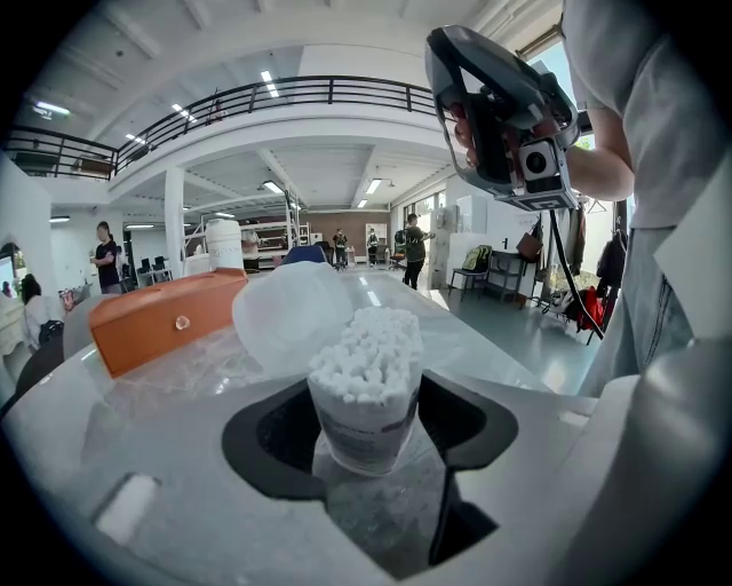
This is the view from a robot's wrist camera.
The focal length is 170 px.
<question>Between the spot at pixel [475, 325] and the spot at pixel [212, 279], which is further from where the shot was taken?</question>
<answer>The farther one is the spot at pixel [475, 325].</answer>
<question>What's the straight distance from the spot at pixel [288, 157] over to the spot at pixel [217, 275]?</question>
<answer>approx 3.74 m</answer>
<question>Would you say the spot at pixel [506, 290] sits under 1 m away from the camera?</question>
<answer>nope</answer>
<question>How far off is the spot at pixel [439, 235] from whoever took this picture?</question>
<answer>Around 3.52 m.</answer>
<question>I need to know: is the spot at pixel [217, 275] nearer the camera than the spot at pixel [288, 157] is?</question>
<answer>yep</answer>
